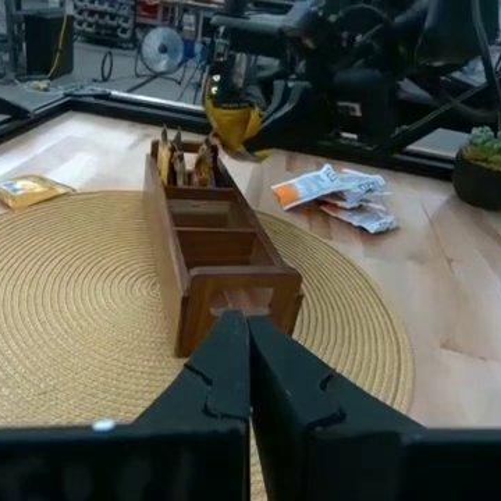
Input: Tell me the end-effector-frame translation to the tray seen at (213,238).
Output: 0.3 in left, 1.9 in down, 8.8 in forward
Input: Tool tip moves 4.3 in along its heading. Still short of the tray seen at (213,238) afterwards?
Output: Yes
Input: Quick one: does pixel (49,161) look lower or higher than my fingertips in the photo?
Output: Higher
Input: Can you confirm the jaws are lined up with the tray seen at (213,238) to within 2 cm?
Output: No
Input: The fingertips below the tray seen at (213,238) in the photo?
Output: Yes
